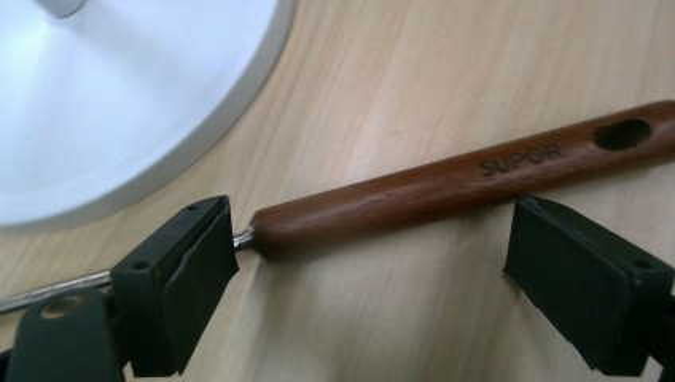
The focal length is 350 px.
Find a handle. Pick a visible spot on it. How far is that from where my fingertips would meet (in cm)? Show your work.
Where the fingertips would meet: at (367, 214), depth: about 11.4 cm
Handle: at (444, 187), depth: about 10.4 cm
Ahead = object depth - fingertip depth = 10.4 - 11.4 = -1.0 cm
Right of the fingertips: about 2.3 cm
Down from the fingertips: about -0.9 cm
Distance = sqrt(ahead^2 + right^2 + down^2) = sqrt((-1.0)^2 + 2.3^2 + (-0.9)^2) = 2.7 cm
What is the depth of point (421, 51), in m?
0.13
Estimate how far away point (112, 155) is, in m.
0.13
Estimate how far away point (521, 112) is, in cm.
11.8
